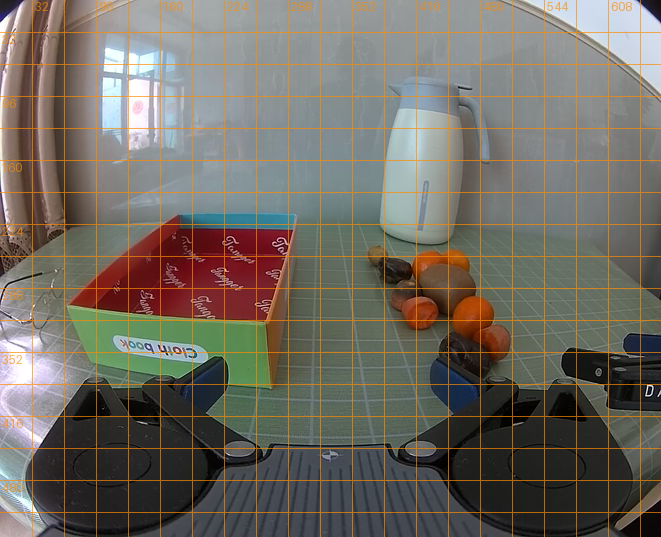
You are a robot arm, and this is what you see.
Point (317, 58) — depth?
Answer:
43.8 centimeters
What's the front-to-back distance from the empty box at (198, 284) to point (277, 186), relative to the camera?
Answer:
23.0 centimeters
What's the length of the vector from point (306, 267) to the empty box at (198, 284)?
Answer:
13.2 centimeters
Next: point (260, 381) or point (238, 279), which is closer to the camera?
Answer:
point (260, 381)
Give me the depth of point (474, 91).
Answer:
45.5 centimeters
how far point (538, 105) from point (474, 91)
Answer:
16.3 centimeters
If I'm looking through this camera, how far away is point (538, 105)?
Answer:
45.2 centimeters
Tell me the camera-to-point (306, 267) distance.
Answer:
37.9 centimeters
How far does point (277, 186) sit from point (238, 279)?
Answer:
27.7 centimeters
